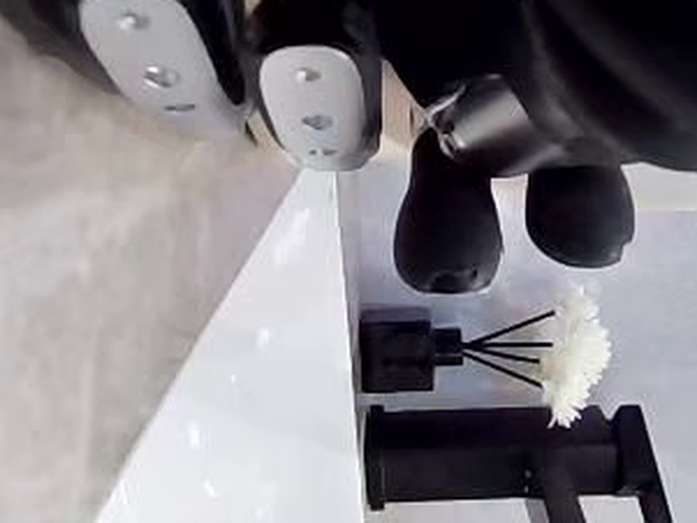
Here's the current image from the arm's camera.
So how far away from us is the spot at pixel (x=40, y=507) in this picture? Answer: 0.089 m.
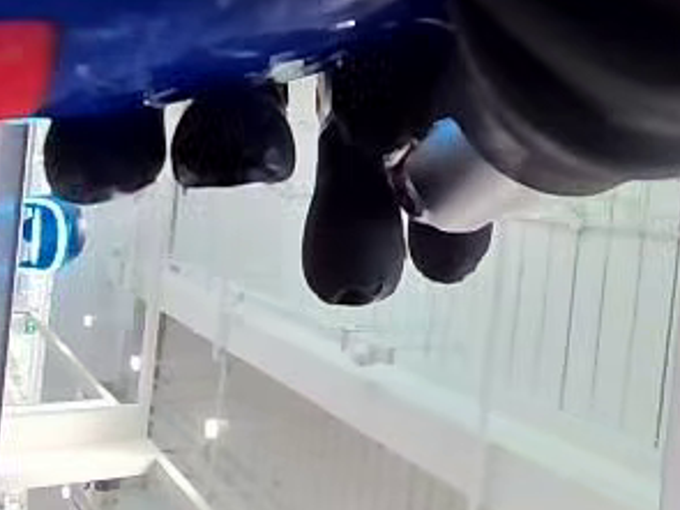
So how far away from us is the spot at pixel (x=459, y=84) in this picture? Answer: 0.076 m.
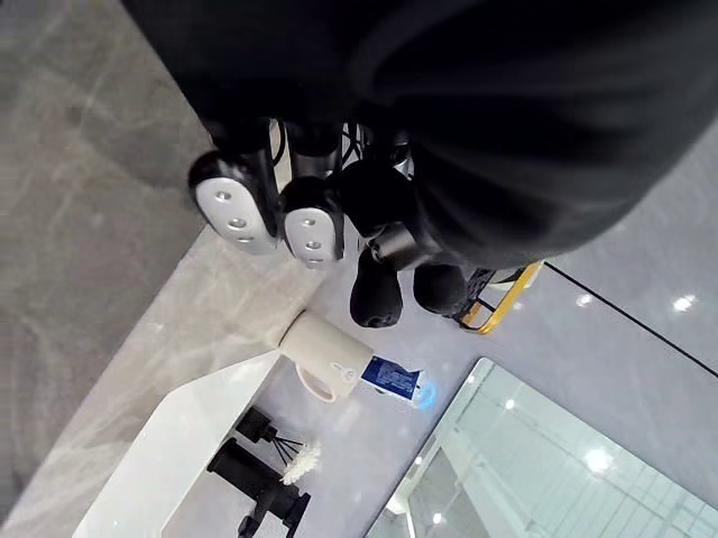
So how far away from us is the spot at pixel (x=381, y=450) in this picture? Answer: 0.581 m.
